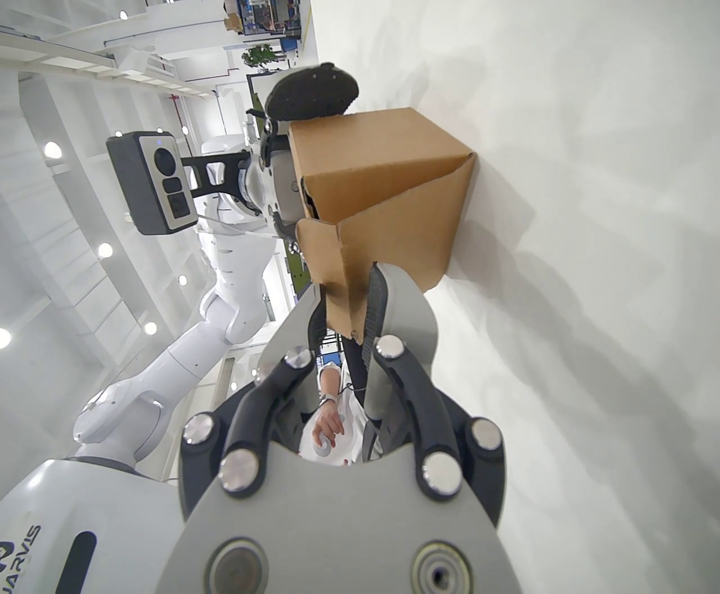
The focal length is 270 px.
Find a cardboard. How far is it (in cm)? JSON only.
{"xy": [383, 182], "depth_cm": 11.8}
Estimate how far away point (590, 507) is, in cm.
8.7
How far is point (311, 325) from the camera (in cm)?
10.3
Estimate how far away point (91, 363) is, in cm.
348.1
